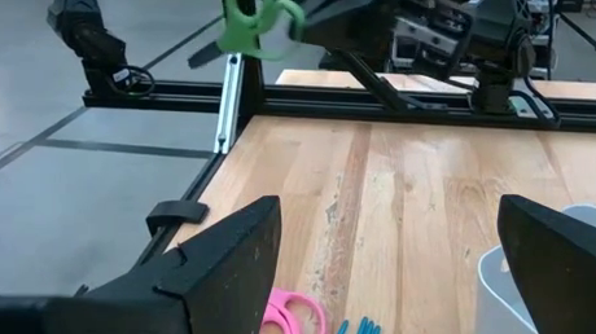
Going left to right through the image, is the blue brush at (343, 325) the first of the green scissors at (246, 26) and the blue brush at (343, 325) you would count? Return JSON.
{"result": "no"}
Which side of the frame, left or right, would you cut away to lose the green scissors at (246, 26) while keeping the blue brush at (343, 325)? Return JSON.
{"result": "left"}
